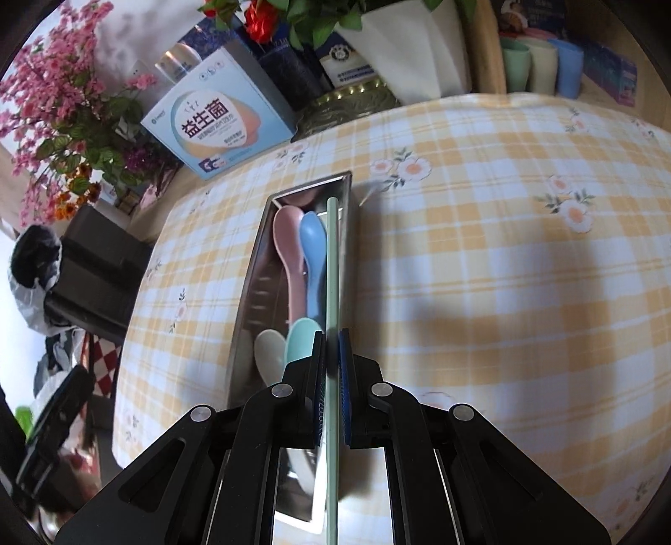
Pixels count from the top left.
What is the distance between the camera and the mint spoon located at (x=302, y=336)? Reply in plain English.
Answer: Measured from the camera, the mint spoon located at (x=302, y=336) is 18 centimeters away.
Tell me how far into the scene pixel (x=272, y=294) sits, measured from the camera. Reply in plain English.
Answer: The image puts pixel (x=272, y=294) at a depth of 24 centimeters.
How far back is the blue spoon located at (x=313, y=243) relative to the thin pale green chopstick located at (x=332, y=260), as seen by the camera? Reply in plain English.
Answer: The camera's distance to the blue spoon located at (x=313, y=243) is greater than its distance to the thin pale green chopstick located at (x=332, y=260) by 9 centimeters.
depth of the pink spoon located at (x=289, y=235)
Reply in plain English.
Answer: From where the picture was taken, the pink spoon located at (x=289, y=235) is about 26 centimeters away.
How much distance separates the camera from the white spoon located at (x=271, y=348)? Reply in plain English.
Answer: The z-distance from the camera to the white spoon located at (x=271, y=348) is 20 centimeters.
